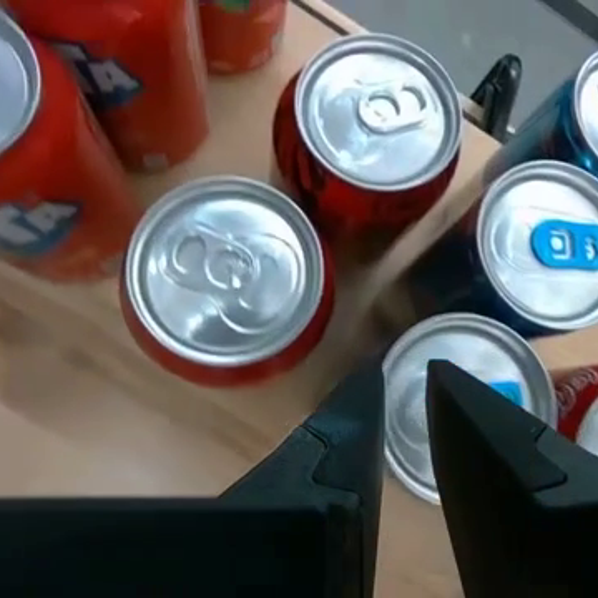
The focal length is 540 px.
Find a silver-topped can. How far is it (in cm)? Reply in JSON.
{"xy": [226, 279], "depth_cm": 14.8}
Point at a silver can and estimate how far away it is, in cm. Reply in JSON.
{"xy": [465, 339], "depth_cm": 14.8}
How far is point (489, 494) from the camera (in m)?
0.070
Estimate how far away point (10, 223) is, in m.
0.167
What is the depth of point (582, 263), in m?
0.158
